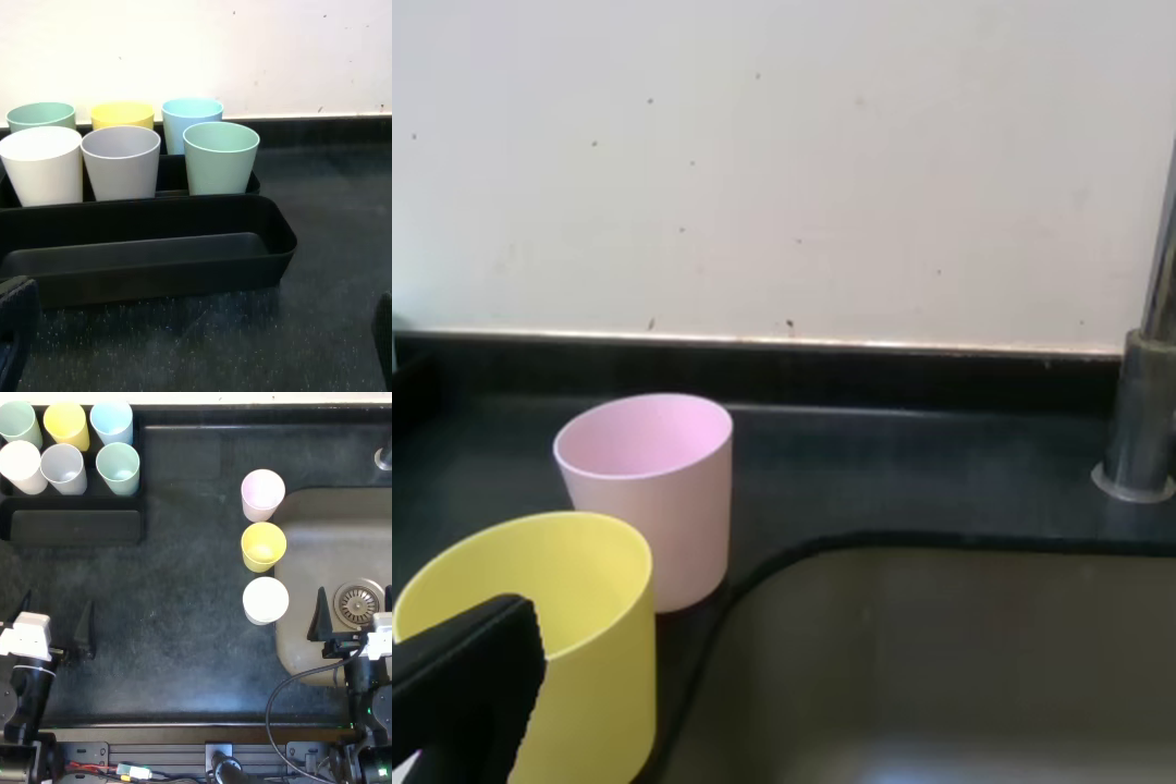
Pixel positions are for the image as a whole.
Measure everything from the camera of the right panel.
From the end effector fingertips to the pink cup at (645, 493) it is 8.6 in.
